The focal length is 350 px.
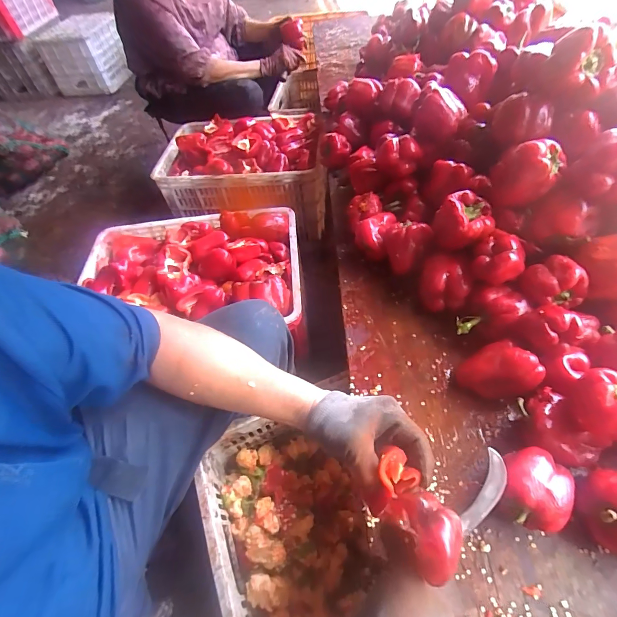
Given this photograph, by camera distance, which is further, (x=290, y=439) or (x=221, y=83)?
(x=221, y=83)

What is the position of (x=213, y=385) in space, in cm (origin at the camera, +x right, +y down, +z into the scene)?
(-10.4, 8.4, 38.1)

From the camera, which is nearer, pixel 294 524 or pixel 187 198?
pixel 294 524

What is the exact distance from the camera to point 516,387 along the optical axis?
1.514 feet

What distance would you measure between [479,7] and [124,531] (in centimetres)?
122.4

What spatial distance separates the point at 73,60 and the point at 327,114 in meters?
1.714

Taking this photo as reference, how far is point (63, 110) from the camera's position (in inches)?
83.61

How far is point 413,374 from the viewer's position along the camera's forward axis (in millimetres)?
529

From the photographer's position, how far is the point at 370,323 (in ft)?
1.950

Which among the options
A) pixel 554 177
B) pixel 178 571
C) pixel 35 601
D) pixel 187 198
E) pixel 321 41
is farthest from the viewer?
pixel 321 41

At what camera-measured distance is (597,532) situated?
0.373m

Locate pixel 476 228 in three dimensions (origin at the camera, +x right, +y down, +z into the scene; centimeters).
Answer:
(24.8, -11.8, 51.1)

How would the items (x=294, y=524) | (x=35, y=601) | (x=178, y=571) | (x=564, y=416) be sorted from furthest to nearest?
(x=178, y=571) > (x=294, y=524) > (x=564, y=416) > (x=35, y=601)

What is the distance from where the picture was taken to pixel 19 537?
0.238 metres

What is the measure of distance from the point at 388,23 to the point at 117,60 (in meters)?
1.691

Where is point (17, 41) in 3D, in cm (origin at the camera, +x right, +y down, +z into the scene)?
(-151.6, -138.9, 180.2)

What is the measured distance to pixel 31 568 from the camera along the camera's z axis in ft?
0.816

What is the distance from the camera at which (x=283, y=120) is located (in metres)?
1.109

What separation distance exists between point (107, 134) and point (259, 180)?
1159mm

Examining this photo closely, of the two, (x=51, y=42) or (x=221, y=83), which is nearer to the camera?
(x=221, y=83)

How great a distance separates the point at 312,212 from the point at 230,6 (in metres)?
0.837

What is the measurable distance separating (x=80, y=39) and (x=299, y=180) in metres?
1.870

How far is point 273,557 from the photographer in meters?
0.529
